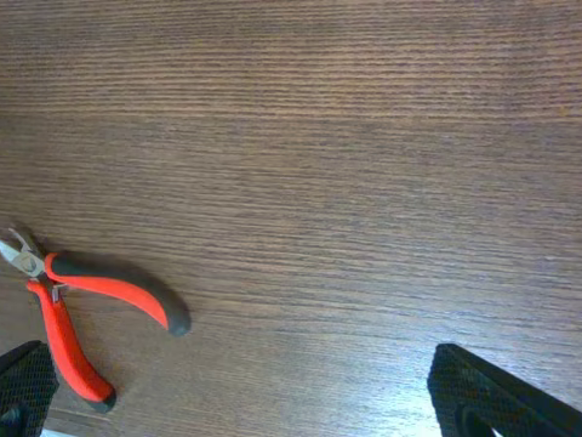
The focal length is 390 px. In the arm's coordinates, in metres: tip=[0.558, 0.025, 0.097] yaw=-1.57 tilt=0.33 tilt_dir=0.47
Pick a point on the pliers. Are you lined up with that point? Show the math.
Pliers: pixel (53, 271)
Where the gripper would land: (270, 260)
Error right in the image ≈ -0.111 m
Error up in the image ≈ -0.009 m
Image right, in the arm's axes = (cos(yaw), sin(yaw)) = (cos(-1.57), sin(-1.57)) = (0.001, -1.000)
Image up, in the arm's axes = (-sin(yaw), cos(yaw)) = (1.000, 0.001)
Move = error right × image right + error up × image up = -0.111 × (0.001, -1.000) + (-0.009) × (1.000, 0.001) = (-0.009, 0.111) m
New position = tip + move = (0.558, 0.025) + (-0.009, 0.111) = (0.549, 0.136) m
Distance to move = √((-0.009)² + 0.111²) = 0.111 m
Lined up (within 0.02 m)? 0.111 ≥ 0.02, so no
